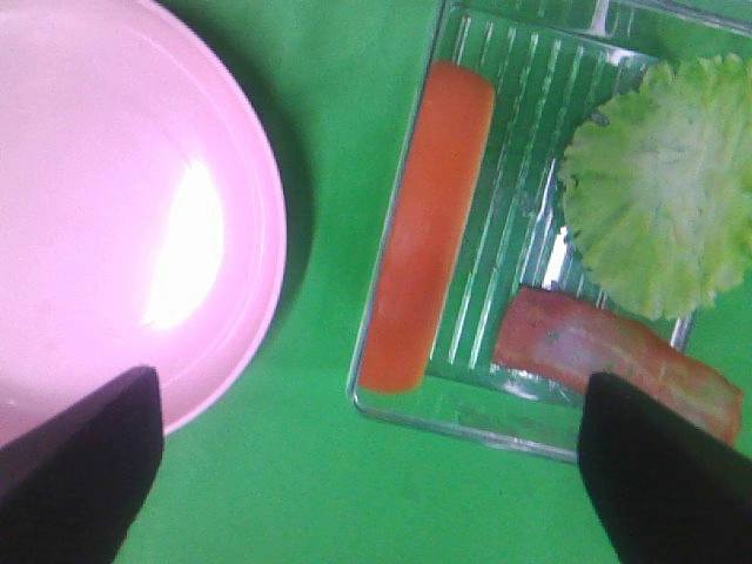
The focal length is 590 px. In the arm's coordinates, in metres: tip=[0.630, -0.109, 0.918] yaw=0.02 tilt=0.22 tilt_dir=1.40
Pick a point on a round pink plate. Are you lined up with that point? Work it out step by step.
Round pink plate: pixel (142, 206)
Where the gripper would land: (367, 350)
Offset right in the image: about -0.093 m
Offset up in the image: about 0.033 m
Image right, in the arm's axes = (cos(yaw), sin(yaw)) = (cos(0.02), sin(0.02)) = (1.000, 0.020)
Image up, in the arm's axes = (-sin(yaw), cos(yaw)) = (-0.020, 1.000)
Move = offset right * image right + offset up * image up = -0.093 * (1.000, 0.020) + 0.033 * (-0.020, 1.000) = (-0.094, 0.031) m
New position = tip + move = (0.630, -0.109) + (-0.094, 0.031) = (0.536, -0.078) m
Length of the move = sqrt((-0.094)^2 + 0.031^2) = 0.099 m
Lined up (within 0.02 m)? 0.099 >= 0.02, so no
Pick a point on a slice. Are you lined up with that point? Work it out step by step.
Slice: pixel (442, 167)
Where the gripper would land: (367, 350)
Offset right in the image: about 0.019 m
Offset up in the image: about 0.051 m
Image right, in the arm's axes = (cos(yaw), sin(yaw)) = (cos(0.02), sin(0.02)) = (1.000, 0.020)
Image up, in the arm's axes = (-sin(yaw), cos(yaw)) = (-0.020, 1.000)
Move = offset right * image right + offset up * image up = 0.019 * (1.000, 0.020) + 0.051 * (-0.020, 1.000) = (0.018, 0.051) m
New position = tip + move = (0.630, -0.109) + (0.018, 0.051) = (0.648, -0.058) m
Length of the move = sqrt(0.018^2 + 0.051^2) = 0.054 m
Lined up (within 0.02 m)? 0.054 >= 0.02, so no
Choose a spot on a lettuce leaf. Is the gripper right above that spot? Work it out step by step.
Lettuce leaf: pixel (656, 202)
Where the gripper would land: (367, 350)
Offset right in the image: about 0.141 m
Offset up in the image: about 0.035 m
Image right, in the arm's axes = (cos(yaw), sin(yaw)) = (cos(0.02), sin(0.02)) = (1.000, 0.020)
Image up, in the arm's axes = (-sin(yaw), cos(yaw)) = (-0.020, 1.000)
Move = offset right * image right + offset up * image up = 0.141 * (1.000, 0.020) + 0.035 * (-0.020, 1.000) = (0.140, 0.038) m
New position = tip + move = (0.630, -0.109) + (0.140, 0.038) = (0.770, -0.071) m
Length of the move = sqrt(0.140^2 + 0.038^2) = 0.145 m
Lined up (within 0.02 m)? 0.145 >= 0.02, so no
